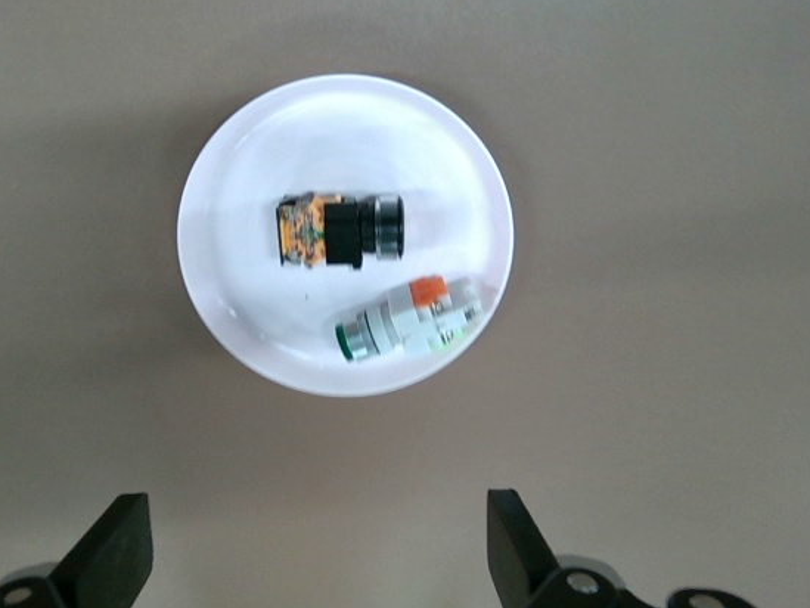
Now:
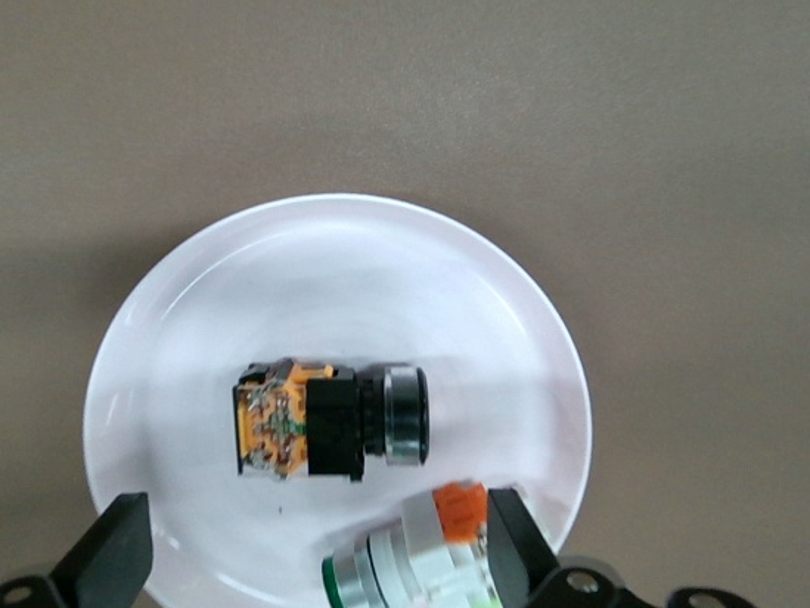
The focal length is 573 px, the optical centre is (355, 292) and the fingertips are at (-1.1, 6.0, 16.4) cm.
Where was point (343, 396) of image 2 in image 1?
[348, 214]
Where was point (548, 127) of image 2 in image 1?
[493, 21]
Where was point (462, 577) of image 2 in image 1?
[425, 328]
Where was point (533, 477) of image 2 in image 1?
[475, 271]
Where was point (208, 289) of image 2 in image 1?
[254, 144]
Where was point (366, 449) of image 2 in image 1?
[363, 248]
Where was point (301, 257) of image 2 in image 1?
[318, 120]
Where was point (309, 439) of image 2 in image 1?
[326, 242]
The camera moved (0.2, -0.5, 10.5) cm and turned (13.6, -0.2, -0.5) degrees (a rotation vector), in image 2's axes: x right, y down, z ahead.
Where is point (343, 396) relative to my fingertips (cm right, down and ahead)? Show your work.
Same point in image 1: (348, 214)
Lens distortion: small
Corrected for the turn = (348, 214) rotated by (-13.6, 0.2, 0.5) degrees = (350, 351)
Disparity in y = 351 − 396 = -45 px
Pixels from centre = 351 − 292 = 59 px
Depth = (focal length × move down − pixels from centre × move ahead) / disparity = (573 × (-0.5) − 59 × 10.5) / (-45) = (-286.5 − 619.5) / (-45) = -906 / (-45) = 20.1 cm
Right of the camera = (x − centre x) × depth / focal length = (343 − 355) × 20.1 / 573 = -0.4 cm
Down from the camera = (y − centre y) × depth / focal length = (396 − 292) × 20.1 / 573 = 3.6 cm
From the fingertips = (right, down, depth) − fingertips = (-0.4, 3.6, 20.1) − (-1.1, 6.0, 16.4) = (0.7, -2.4, 3.7) cm
Is that point where the fingertips would close? no
